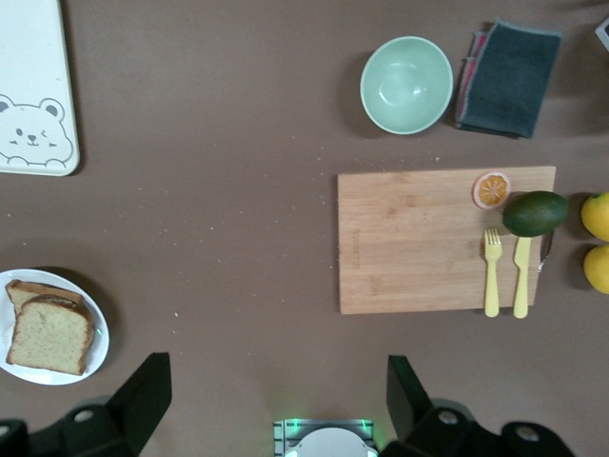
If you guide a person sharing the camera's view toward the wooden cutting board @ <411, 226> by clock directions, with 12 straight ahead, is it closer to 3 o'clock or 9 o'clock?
3 o'clock.
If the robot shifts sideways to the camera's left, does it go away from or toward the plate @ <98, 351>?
Toward.
